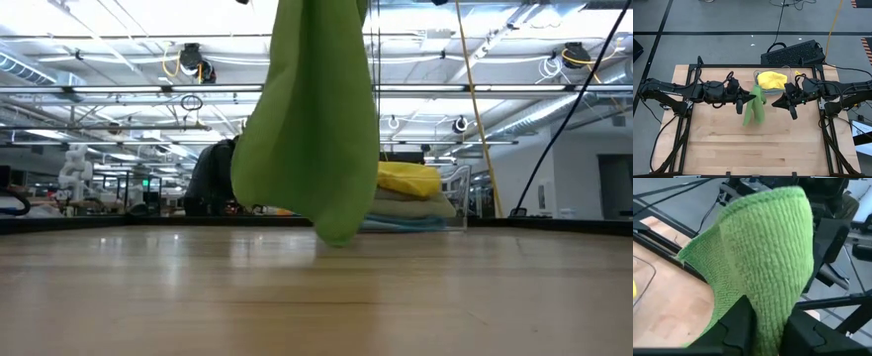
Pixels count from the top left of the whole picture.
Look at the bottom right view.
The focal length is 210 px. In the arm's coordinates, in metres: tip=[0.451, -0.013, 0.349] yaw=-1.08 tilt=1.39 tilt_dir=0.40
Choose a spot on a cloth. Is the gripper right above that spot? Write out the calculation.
Cloth: pixel (761, 241)
Spot straight below the gripper: (762, 305)
Gap right in the image ≈ -0.020 m
Gap up in the image ≈ -0.003 m
Image right, in the arm's axes = (cos(yaw), sin(yaw)) = (cos(-1.08), sin(-1.08)) = (0.471, -0.882)
Image up, in the arm's axes = (-sin(yaw), cos(yaw)) = (0.882, 0.471)
Move = gap right × image right + gap up × image up = -0.020 × (0.471, -0.882) + (-0.003) × (0.882, 0.471) = (-0.012, 0.016) m
New position = tip + move = (0.451, -0.013) + (-0.012, 0.016) = (0.439, 0.003) m
Distance to move = √((-0.012)² + 0.016²) = 0.02000 m
Lined up (within 0.02 m)? 0.02000 ≥ 0.02, so no
